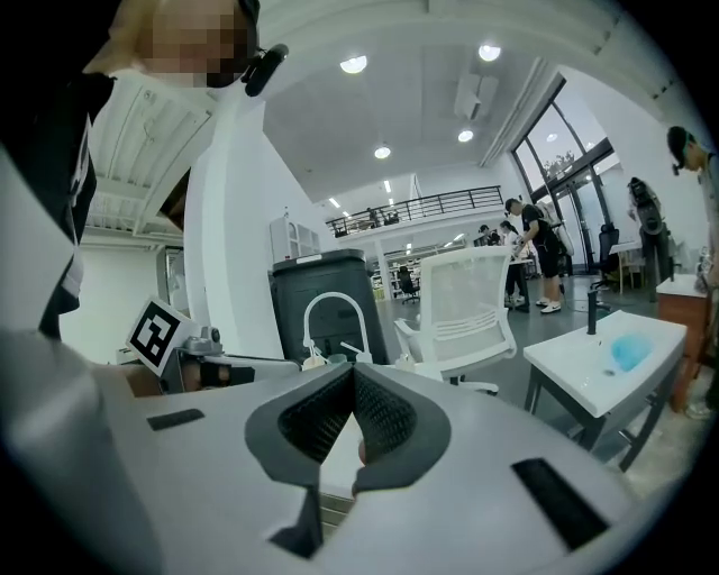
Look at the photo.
Q: So how far away from us is the point at (413, 180) in this picture?
A: That's 5.56 m.
Q: Can you tell how far the point at (302, 281) is from the camera?
A: 0.85 m.
Q: depth from camera for the point at (273, 166)
A: Somewhere near 2.26 m.
Q: The point at (376, 210) and the point at (428, 136): which of them is farther from the lens?
A: The point at (376, 210) is the farther one.
Q: So how far away from us is the point at (449, 148) in this picture?
A: It's 4.39 m away.
Q: Between the point at (302, 281) and the point at (413, 180), what's the distance?
A: Best guess: 6.49 m.
Q: distance the point at (220, 179) and the point at (449, 148)
A: Around 6.66 m, point to point.
Q: What's the distance to the point at (220, 179) from the camera position?
A: Estimated at 0.60 m.
